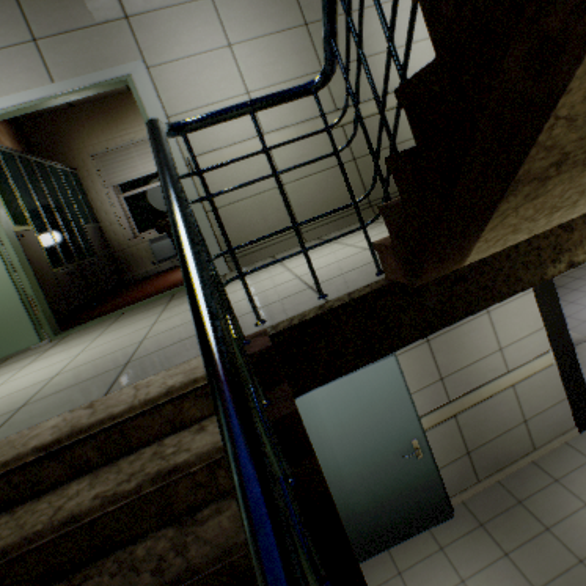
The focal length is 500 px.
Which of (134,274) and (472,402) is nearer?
(472,402)

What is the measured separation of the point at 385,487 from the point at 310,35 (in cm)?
489

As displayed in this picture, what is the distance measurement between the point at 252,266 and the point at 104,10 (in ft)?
9.01

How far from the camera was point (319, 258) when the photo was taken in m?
3.78

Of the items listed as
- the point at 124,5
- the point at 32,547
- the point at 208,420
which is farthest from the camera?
the point at 124,5

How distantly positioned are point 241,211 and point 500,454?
417 cm

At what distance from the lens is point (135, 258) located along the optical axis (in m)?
10.0

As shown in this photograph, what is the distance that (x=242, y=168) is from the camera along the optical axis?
5.12m

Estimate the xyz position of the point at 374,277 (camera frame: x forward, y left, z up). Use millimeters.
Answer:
(2443, -416, 85)

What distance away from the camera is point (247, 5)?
16.0ft

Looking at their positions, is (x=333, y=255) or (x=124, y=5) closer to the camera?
(x=333, y=255)

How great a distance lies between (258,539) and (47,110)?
9994mm

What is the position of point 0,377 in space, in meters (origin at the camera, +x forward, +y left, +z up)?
(4.05, 2.02, -0.57)

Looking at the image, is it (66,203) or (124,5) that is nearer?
(124,5)

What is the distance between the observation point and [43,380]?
323 cm

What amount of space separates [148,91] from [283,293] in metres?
3.02

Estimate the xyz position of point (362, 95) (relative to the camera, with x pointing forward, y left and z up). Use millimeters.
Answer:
(5145, -757, 2133)

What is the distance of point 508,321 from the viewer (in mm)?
5728

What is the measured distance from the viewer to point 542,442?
237 inches

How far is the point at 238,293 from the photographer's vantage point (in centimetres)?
366

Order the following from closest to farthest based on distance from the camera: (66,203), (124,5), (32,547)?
1. (32,547)
2. (124,5)
3. (66,203)

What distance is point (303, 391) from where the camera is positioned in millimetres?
2232

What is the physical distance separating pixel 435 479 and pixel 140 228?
7.08 meters
